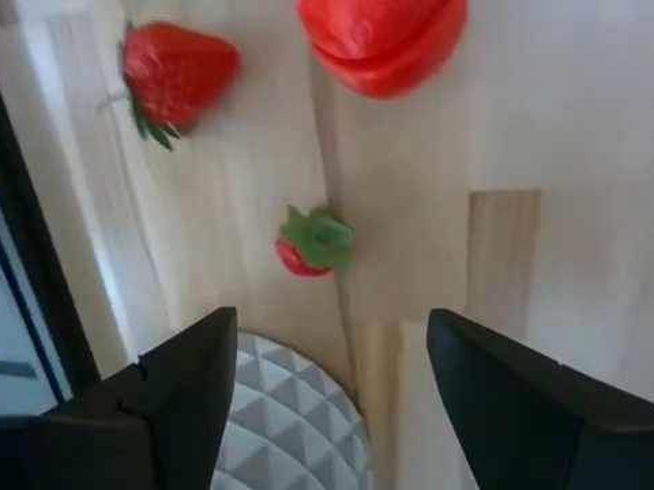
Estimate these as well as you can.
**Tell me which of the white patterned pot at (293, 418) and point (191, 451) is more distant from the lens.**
The white patterned pot at (293, 418).

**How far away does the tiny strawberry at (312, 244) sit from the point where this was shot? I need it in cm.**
Approximately 15 centimeters.

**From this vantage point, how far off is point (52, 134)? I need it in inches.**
Approximately 7 inches.

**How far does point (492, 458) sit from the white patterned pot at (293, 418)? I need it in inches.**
Approximately 4 inches.

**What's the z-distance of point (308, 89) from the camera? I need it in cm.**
Approximately 15 centimeters.

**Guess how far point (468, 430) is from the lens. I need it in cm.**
Approximately 9 centimeters.

